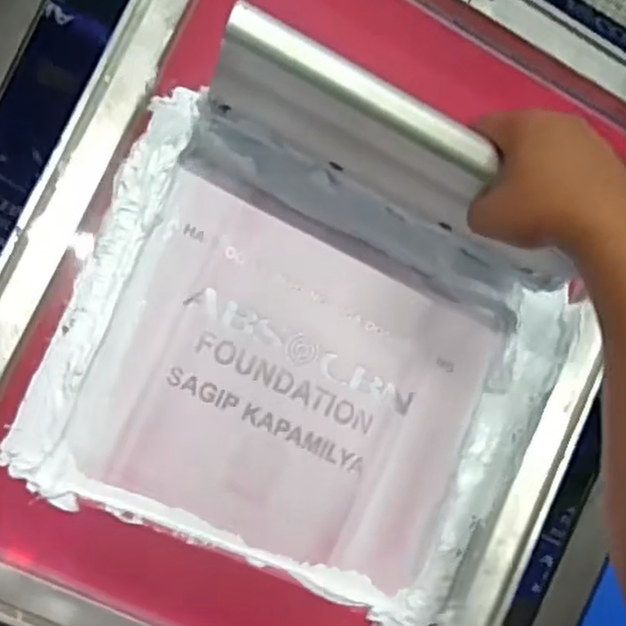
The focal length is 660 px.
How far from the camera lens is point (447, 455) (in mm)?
565

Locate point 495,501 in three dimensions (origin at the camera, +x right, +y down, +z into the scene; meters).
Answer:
(0.153, 0.165, 0.567)

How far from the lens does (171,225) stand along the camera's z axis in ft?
1.772

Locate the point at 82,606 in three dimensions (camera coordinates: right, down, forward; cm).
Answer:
(-17.1, 21.7, 43.7)

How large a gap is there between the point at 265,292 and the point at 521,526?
0.939 ft

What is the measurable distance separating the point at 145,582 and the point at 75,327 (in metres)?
0.209

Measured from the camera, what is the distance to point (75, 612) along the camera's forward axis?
1.427 ft

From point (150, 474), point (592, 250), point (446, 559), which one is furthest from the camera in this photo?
point (446, 559)

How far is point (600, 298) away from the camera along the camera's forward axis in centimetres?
39.6

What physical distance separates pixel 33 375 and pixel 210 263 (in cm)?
16.6

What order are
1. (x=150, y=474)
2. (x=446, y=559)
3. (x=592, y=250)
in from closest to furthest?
1. (x=592, y=250)
2. (x=150, y=474)
3. (x=446, y=559)

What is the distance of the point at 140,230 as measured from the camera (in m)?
0.530

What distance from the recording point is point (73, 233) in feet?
1.617

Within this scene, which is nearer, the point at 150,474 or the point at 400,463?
the point at 150,474

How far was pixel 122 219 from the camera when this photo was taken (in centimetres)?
52.7

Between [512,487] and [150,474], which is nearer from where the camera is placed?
[150,474]

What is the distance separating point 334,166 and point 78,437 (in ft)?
0.926

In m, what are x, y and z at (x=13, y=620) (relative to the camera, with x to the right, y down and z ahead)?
(-0.217, 0.222, 0.420)

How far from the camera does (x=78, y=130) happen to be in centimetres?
50.9

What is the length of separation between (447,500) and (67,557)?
316 mm

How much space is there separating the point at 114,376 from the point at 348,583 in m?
0.251

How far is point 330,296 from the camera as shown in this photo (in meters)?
0.568

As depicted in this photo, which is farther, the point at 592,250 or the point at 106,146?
the point at 106,146
